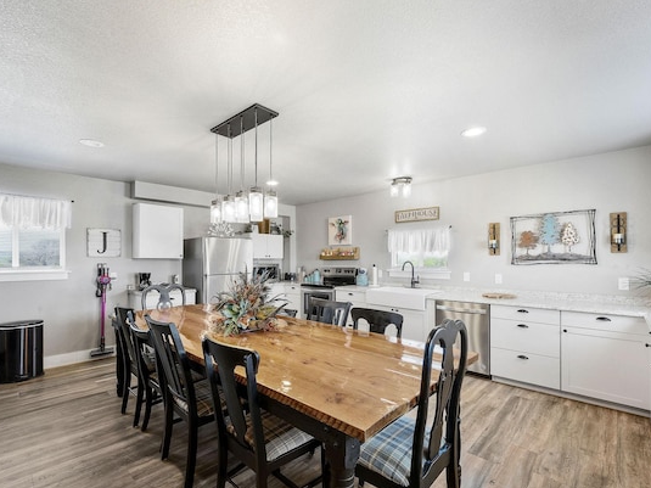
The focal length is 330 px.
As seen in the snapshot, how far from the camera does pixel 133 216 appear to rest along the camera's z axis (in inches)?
178

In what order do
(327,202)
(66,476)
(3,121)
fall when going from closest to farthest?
(66,476), (3,121), (327,202)

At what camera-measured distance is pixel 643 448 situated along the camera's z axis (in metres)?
2.33

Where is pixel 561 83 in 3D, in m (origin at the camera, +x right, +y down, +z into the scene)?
(1.43, -0.97, 2.05)

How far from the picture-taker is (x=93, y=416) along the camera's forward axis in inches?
105

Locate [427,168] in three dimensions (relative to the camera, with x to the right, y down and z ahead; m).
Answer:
(1.20, -0.89, 3.95)

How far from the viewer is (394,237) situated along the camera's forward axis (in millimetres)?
5068

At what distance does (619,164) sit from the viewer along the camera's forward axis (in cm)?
336

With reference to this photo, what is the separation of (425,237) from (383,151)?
73.2 inches

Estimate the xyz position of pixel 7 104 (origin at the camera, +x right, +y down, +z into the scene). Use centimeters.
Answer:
(-216, -95, 216)

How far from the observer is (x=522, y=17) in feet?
4.90

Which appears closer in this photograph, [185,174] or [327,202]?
[185,174]

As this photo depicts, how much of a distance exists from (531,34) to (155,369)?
3183 mm

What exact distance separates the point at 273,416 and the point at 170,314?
1723mm

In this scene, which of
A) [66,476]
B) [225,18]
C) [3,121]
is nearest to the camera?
[225,18]

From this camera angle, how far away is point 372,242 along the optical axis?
5.37 meters

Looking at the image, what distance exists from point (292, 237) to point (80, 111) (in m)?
4.52

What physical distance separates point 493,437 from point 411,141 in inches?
97.6

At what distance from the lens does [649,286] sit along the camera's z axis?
10.6ft

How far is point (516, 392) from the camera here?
10.8ft

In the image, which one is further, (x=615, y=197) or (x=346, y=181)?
(x=346, y=181)

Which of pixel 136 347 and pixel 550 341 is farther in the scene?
pixel 550 341

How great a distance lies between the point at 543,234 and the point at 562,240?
0.62ft
